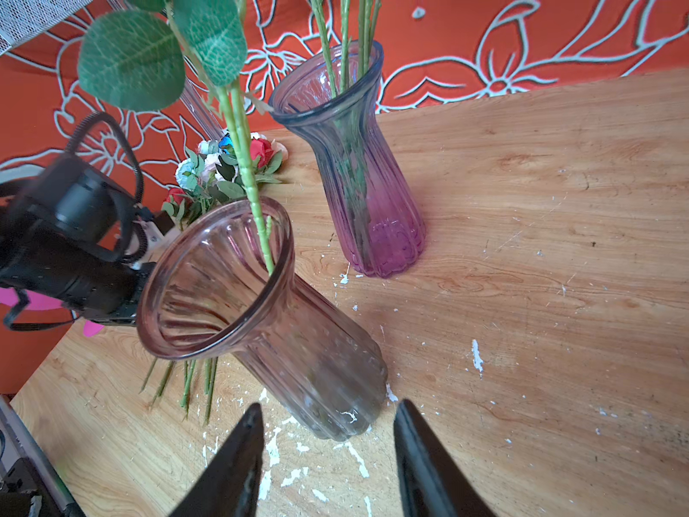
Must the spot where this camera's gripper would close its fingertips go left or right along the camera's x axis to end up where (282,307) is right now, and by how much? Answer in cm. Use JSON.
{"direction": "left", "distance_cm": 3.1}

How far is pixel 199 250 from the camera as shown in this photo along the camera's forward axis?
189 millimetres

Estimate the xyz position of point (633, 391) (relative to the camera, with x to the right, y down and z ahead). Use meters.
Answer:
(0.223, 0.096, 0.237)

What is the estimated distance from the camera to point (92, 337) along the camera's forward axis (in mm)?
521

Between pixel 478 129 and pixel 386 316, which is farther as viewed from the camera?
pixel 478 129

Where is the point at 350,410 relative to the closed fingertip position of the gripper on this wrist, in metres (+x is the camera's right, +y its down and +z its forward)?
(0.009, 0.072, 0.154)

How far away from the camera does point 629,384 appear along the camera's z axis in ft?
0.788

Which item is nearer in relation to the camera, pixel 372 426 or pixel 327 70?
pixel 327 70

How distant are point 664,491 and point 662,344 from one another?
10.0 cm

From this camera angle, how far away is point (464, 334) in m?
0.303

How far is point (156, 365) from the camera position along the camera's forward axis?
42.9 cm

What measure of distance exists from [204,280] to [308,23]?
1.879 feet

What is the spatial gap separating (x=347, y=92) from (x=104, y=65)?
141mm

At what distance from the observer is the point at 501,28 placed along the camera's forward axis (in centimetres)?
44.8

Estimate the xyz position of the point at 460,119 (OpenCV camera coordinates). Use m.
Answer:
(0.196, -0.221, 0.495)

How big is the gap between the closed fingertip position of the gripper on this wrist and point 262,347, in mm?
86

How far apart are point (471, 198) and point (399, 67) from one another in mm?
308

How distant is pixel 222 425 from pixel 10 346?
53.2cm

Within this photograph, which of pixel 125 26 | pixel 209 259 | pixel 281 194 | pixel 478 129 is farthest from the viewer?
pixel 281 194

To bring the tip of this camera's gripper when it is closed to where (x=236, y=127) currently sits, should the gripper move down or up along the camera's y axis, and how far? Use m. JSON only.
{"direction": "up", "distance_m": 0.110}

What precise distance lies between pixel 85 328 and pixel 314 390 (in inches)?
23.05

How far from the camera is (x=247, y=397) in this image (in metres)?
0.348

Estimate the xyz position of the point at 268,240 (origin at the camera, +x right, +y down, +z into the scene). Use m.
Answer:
(-0.046, -0.010, 0.172)

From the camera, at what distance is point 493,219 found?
0.366 metres

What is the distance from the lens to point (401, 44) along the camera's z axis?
1.704 ft

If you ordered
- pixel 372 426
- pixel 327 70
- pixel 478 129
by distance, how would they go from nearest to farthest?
pixel 327 70 → pixel 372 426 → pixel 478 129

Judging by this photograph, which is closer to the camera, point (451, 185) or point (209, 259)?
point (209, 259)
